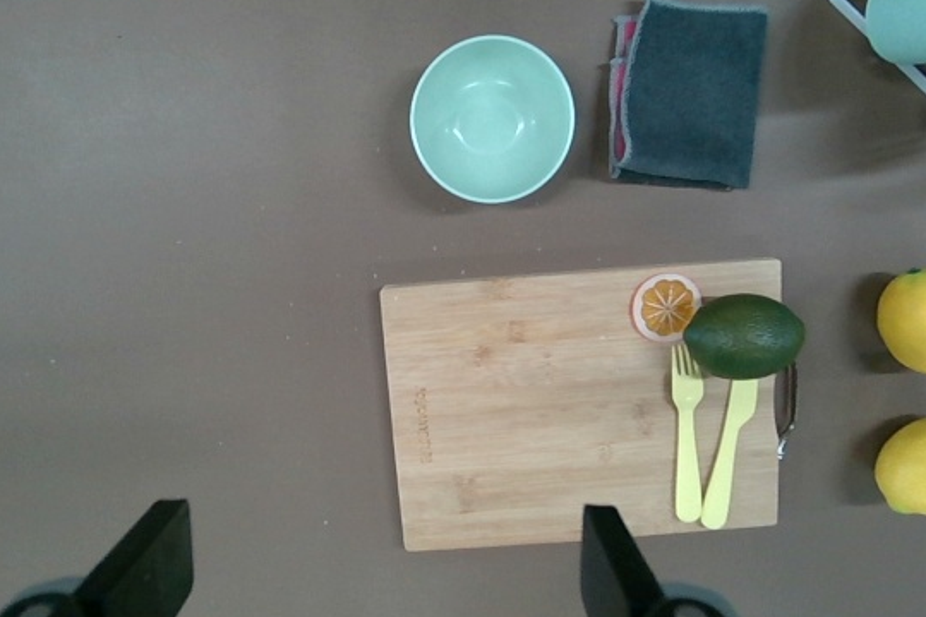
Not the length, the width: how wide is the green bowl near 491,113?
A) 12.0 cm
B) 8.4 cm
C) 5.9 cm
A
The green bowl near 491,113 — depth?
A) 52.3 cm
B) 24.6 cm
A
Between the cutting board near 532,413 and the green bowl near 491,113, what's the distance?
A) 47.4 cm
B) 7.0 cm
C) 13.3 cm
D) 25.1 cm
D
